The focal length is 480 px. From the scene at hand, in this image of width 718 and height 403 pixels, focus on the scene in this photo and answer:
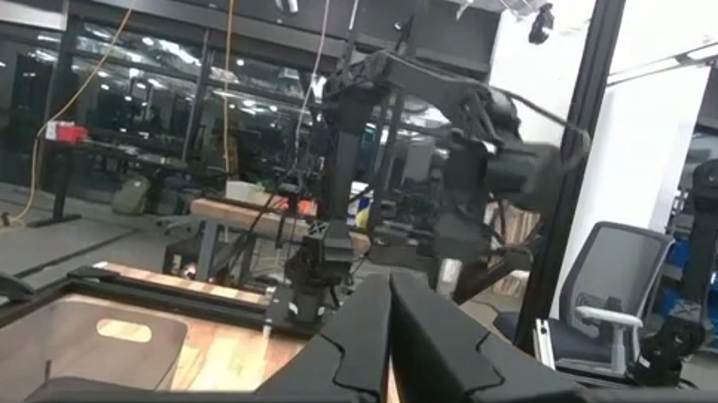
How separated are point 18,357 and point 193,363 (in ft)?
0.68

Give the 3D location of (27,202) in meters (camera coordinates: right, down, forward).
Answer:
(-2.891, 0.013, 4.098)

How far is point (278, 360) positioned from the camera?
2.168 feet

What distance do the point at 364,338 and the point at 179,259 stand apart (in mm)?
2743

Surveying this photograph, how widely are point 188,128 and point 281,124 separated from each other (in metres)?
0.86

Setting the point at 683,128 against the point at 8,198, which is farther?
the point at 8,198

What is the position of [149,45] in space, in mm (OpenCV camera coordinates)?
(-1908, -1420, 4339)

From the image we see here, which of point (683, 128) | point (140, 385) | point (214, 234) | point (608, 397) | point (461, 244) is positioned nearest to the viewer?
point (608, 397)

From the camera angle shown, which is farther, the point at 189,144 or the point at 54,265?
the point at 189,144

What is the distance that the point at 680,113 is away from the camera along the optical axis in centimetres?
361.2

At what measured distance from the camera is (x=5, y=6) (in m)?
4.13

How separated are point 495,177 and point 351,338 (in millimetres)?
507

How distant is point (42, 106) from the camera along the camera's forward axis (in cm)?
418.0

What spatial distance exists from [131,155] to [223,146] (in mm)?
803

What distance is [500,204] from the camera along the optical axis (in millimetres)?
576

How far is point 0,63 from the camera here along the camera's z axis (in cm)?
411.4

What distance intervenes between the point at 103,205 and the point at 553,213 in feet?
14.84

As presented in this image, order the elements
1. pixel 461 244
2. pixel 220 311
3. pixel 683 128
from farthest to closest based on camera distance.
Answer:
pixel 683 128, pixel 220 311, pixel 461 244

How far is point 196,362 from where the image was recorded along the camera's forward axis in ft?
1.98

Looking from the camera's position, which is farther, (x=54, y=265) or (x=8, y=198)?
(x=8, y=198)

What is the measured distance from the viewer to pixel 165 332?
50.8cm

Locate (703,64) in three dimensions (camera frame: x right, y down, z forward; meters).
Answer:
(2.319, -0.919, 3.273)

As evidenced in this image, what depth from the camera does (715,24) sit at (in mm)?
2942
